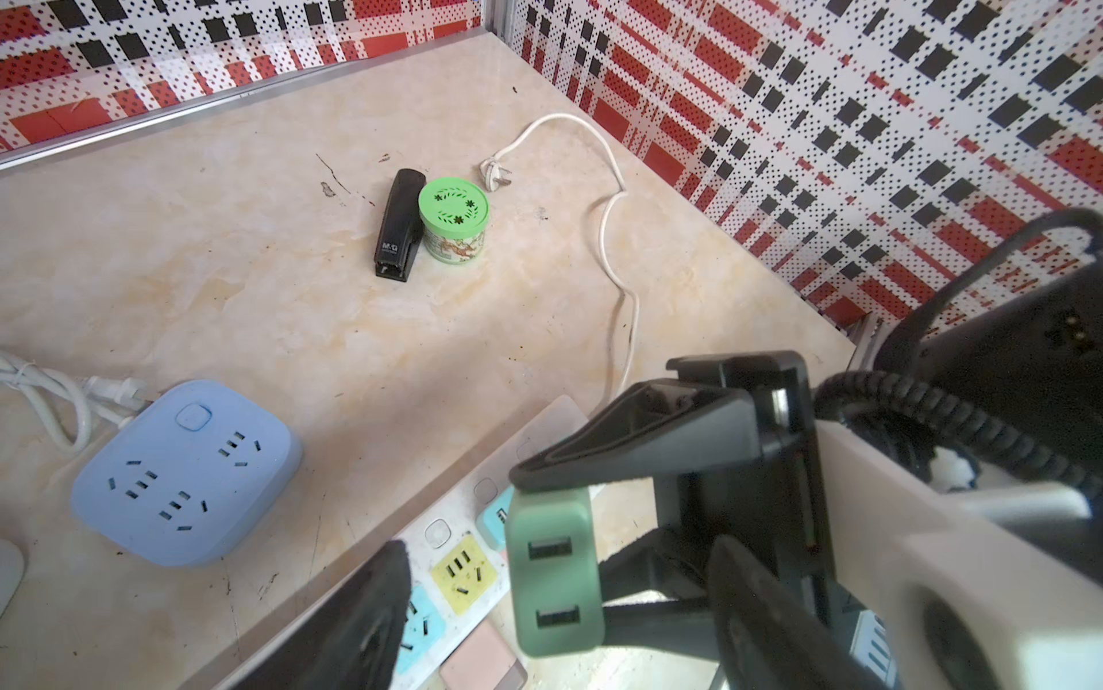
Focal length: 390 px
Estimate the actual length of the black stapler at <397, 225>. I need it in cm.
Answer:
approx. 10.5 cm
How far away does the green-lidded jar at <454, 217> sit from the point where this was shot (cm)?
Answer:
approx. 38.0 cm
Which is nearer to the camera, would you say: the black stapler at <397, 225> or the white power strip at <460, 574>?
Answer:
the white power strip
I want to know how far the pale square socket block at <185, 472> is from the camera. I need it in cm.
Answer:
approx. 25.5 cm
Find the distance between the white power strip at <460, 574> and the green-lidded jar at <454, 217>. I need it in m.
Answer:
approx. 0.288 m
